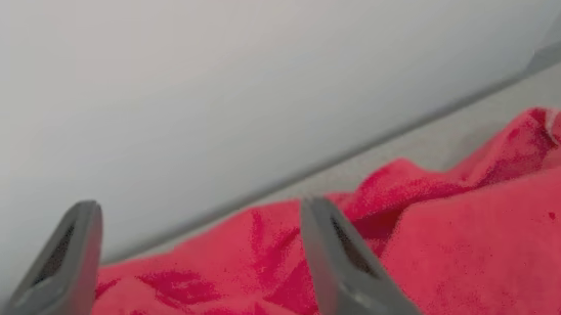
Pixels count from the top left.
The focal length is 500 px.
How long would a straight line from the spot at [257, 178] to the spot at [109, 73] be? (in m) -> 0.167 m
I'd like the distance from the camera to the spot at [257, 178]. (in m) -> 0.387 m
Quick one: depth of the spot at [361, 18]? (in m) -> 0.317 m
